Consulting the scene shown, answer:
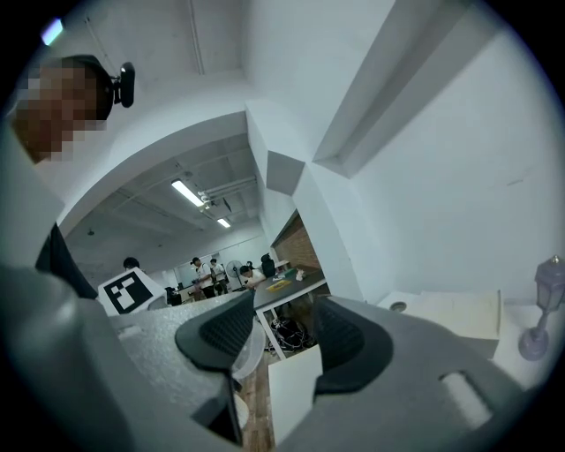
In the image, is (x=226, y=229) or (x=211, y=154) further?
(x=226, y=229)

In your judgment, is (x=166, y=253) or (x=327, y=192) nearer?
(x=327, y=192)

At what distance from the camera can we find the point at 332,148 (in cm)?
57.4

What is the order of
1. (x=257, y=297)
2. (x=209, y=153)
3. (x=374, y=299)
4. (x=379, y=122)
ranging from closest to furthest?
(x=379, y=122), (x=374, y=299), (x=257, y=297), (x=209, y=153)

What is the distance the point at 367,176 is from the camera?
1.719ft

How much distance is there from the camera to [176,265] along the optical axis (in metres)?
4.40

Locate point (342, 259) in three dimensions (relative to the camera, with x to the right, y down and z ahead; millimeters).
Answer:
(293, 173, 618)

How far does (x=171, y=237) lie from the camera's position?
15.279 feet

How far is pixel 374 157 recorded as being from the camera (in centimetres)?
45.2

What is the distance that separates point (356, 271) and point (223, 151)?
9.142 feet

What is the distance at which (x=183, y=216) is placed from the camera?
4.01 meters

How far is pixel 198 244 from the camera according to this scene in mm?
4810

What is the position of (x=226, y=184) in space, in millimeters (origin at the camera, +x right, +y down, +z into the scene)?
(-1307, -932, 2872)

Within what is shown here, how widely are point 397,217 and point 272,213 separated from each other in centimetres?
220.3

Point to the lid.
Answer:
[250, 345]

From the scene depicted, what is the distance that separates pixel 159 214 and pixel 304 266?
4.43 meters

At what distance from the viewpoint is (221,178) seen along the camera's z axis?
3123 mm

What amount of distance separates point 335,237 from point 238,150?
2601mm
